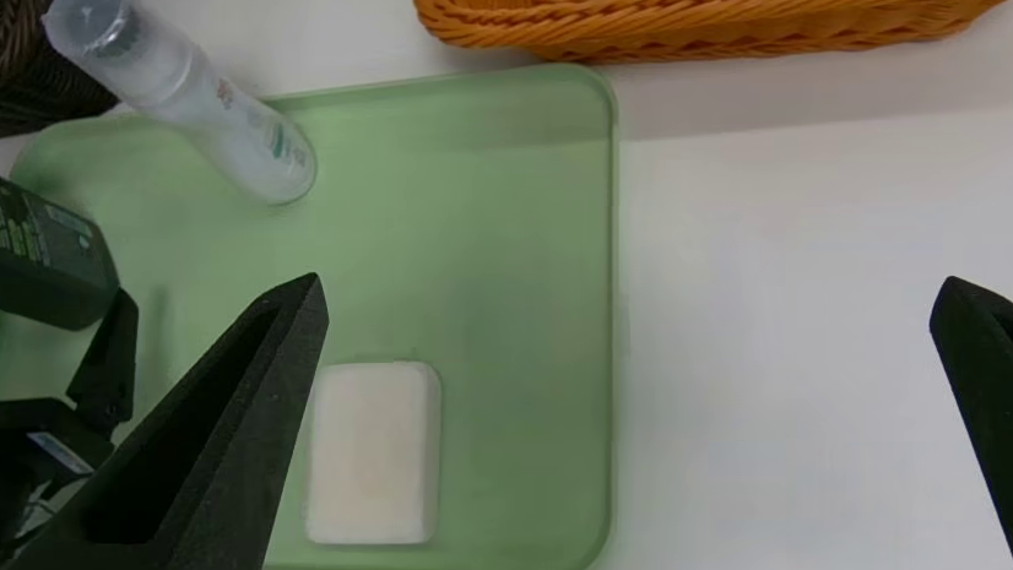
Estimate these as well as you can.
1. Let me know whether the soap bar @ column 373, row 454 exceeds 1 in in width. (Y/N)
Y
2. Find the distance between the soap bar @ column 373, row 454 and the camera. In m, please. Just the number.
0.37
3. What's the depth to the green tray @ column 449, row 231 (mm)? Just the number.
425
